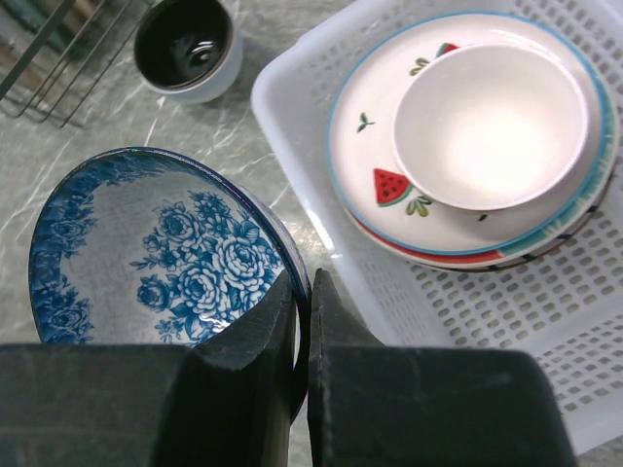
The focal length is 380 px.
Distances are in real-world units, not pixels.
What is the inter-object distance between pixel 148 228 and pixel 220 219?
0.114ft

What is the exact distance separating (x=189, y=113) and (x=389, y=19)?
26.3cm

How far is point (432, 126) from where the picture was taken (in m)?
0.27

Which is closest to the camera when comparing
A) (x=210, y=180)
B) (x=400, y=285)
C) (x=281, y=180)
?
(x=210, y=180)

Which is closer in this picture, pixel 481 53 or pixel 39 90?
pixel 481 53

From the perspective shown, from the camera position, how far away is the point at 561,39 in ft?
0.93

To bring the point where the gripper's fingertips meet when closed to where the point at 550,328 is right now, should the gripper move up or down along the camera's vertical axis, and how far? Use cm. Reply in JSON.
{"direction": "down", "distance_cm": 6.4}

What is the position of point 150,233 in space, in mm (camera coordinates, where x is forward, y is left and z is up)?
(172, 76, -1)

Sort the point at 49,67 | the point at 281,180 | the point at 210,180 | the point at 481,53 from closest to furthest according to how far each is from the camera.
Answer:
the point at 210,180 → the point at 481,53 → the point at 281,180 → the point at 49,67

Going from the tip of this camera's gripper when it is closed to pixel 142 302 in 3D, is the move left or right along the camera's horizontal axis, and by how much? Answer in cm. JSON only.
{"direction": "left", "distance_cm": 7.8}

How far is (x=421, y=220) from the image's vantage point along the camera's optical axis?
0.989 feet

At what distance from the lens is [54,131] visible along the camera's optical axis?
515mm

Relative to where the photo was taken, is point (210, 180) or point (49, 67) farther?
point (49, 67)

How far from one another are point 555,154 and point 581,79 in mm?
87

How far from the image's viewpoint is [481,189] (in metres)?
0.25

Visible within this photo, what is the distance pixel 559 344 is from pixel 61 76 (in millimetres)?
670

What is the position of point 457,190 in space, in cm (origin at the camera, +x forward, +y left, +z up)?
(25.1, -9.1, 2.7)

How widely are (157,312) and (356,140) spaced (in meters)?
0.22

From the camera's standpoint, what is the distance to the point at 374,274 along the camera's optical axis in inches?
11.68

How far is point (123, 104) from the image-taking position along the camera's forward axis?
49.4 cm

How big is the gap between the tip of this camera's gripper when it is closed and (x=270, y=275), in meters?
0.02

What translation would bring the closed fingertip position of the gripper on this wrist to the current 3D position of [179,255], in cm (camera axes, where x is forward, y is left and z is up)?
(2.8, 5.9, 0.7)

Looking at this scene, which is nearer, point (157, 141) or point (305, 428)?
point (305, 428)

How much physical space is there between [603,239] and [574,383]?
13.8 centimetres

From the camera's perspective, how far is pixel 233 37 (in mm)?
389

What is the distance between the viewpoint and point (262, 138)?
43.3cm

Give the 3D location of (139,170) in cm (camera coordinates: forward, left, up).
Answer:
(14.4, 6.8, 2.3)
